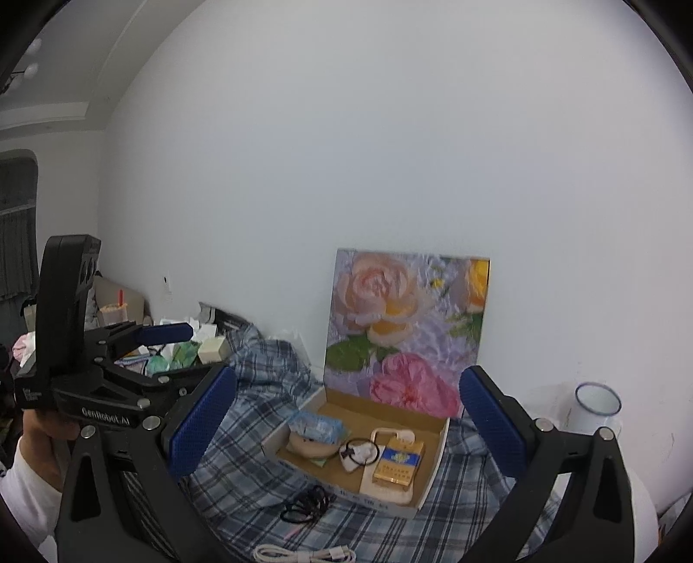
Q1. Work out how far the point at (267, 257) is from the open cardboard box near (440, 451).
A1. Approx. 21.7 inches.

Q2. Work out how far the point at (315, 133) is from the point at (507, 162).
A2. Approx. 15.7 inches.

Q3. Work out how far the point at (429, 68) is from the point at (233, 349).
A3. Approx. 29.1 inches.

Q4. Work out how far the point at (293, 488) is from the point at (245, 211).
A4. Approx. 24.7 inches.

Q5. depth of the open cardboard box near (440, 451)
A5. Approx. 12.1 inches.

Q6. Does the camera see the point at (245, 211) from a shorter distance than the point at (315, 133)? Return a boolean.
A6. False

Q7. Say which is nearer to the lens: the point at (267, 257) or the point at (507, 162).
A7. The point at (507, 162).

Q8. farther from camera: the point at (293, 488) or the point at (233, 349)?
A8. The point at (233, 349).

